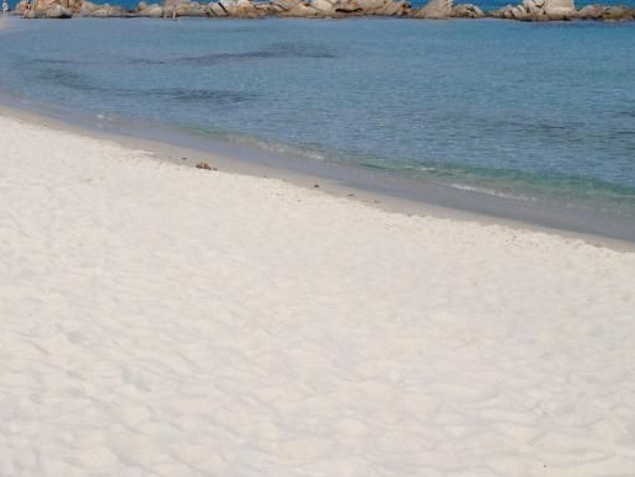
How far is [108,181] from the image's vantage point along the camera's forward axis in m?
11.3

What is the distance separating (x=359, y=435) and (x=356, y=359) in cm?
112

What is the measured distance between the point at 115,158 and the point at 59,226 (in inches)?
187

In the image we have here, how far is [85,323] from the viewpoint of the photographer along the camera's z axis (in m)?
6.28

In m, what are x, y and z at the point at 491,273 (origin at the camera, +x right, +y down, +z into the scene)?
(1.77, 0.35, 8.70)

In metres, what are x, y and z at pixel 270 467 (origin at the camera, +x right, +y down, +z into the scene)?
(-0.28, 1.30, 4.73)

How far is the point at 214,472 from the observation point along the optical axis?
4.60m

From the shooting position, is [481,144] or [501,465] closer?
[501,465]

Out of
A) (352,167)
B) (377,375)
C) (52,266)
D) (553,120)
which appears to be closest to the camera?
(377,375)

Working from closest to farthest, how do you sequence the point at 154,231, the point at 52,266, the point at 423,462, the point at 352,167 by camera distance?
1. the point at 423,462
2. the point at 52,266
3. the point at 154,231
4. the point at 352,167

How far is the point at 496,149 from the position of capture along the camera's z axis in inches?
653

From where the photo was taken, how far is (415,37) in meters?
52.4

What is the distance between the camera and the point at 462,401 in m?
5.76

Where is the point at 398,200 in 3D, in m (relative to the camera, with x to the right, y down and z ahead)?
(1.18, -0.57, 12.37)

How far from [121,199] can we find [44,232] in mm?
1957

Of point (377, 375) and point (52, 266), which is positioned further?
point (52, 266)

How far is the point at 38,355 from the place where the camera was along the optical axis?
5.65 metres

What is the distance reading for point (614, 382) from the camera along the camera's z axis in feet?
20.7

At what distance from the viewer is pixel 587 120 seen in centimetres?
2042

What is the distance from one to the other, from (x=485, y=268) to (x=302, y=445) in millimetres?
4377

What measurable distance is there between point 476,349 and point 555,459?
5.08ft

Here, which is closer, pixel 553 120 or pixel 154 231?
pixel 154 231

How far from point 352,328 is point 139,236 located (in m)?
3.03
